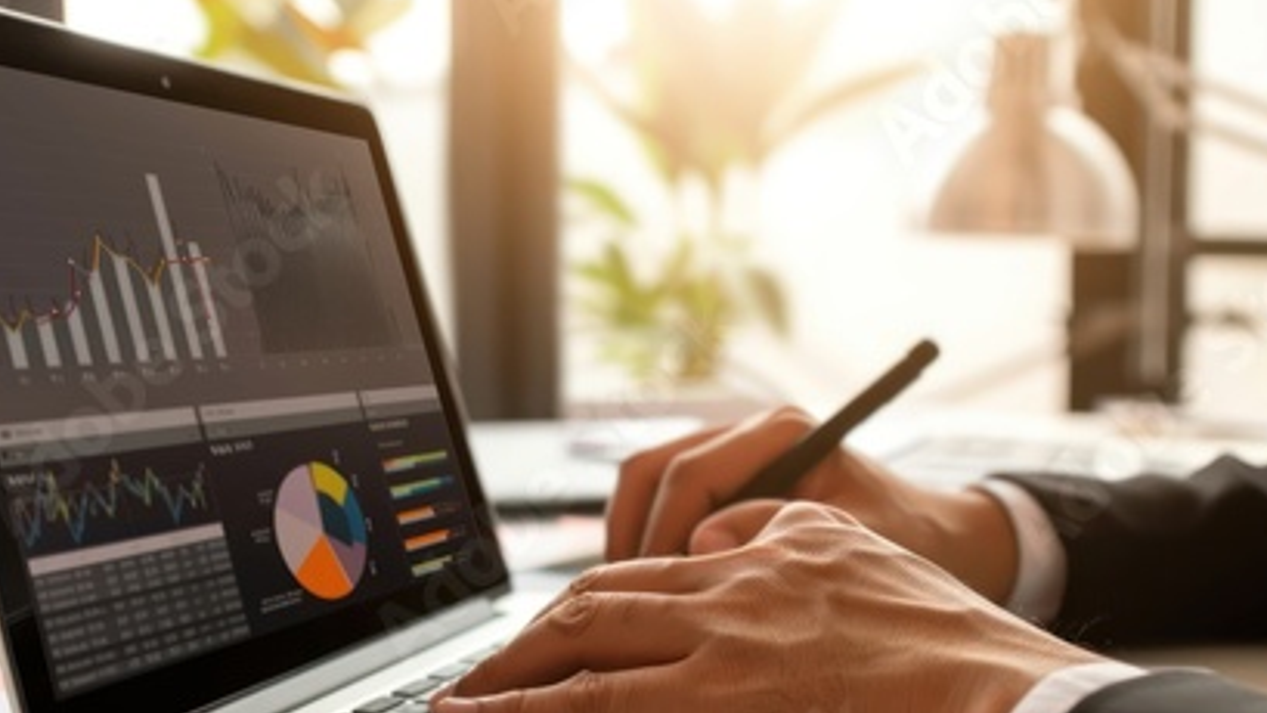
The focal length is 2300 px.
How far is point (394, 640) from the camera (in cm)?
89.5
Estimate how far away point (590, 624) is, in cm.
74.0
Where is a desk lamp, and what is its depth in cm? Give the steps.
Pixel: (1036, 162)
Edges: (995, 41), (1082, 249)
Span in pixels = sqrt((1082 - 995)^2 + (249 - 41)^2) = 225 px
Physical span: about 17.0 cm
Distance from the camera = focal length * physical span / span in pixels = 2300 * 17.0 / 225 = 173.8 cm
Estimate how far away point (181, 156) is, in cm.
84.9
